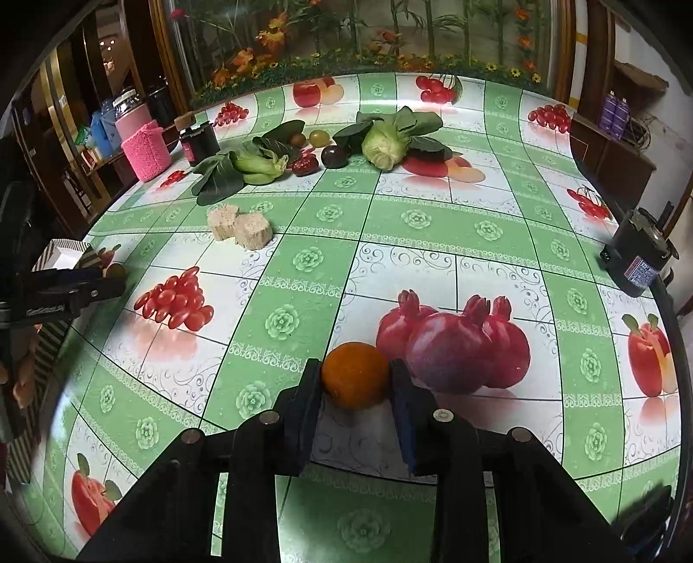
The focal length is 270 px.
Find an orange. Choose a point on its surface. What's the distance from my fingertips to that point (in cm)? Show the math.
Where the fingertips would meet: at (355, 371), depth ≈ 12.9 cm
Orange: at (354, 374), depth ≈ 10.4 cm
Forward = object depth − fingertip depth = 10.4 − 12.9 = -2.5 cm
Right of the fingertips ≈ -0.1 cm
Down from the fingertips ≈ -0.6 cm
Total distance = √(forward² + right² + down²) = √((-2.5)² + (-0.1)² + (-0.6)²) = 2.6 cm
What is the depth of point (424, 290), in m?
0.156
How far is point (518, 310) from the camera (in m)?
0.142
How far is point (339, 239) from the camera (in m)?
0.187
